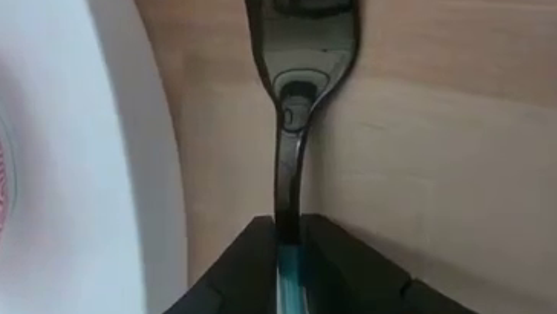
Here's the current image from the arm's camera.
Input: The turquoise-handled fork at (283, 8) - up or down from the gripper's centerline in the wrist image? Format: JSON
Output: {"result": "up"}
